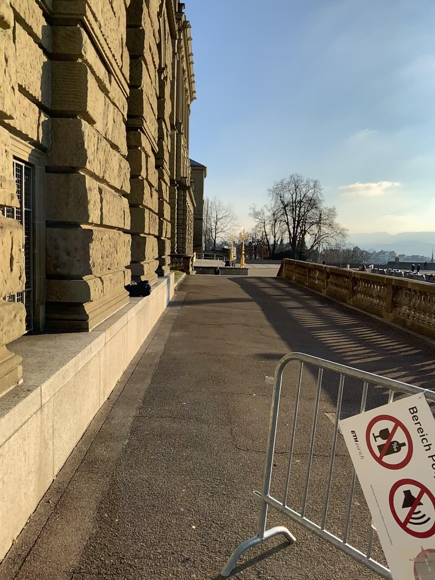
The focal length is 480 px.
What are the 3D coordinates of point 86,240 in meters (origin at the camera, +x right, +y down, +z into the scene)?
(-1.27, -0.42, 4.66)

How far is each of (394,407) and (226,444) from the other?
2.12 meters

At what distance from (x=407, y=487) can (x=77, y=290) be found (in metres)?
3.54

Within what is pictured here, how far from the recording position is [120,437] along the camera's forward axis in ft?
12.6

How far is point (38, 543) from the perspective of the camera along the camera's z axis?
8.21 feet

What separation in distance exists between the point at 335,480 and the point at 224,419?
127 cm

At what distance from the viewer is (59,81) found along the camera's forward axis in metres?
4.41

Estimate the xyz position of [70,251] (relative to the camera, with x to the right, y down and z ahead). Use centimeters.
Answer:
(-140, -31, 458)

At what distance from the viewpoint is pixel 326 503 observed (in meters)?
3.08

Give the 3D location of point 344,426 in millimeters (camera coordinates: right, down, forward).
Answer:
(568, 633, 2137)

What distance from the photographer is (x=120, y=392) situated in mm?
4902

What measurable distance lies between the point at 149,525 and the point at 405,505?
1.49 m

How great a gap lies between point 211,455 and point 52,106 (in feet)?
11.0

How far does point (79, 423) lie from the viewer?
344cm

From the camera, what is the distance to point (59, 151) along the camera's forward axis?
14.8 ft

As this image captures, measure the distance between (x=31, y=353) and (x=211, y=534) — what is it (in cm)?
160

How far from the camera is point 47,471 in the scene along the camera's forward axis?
9.53 ft

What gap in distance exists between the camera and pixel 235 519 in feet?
9.32
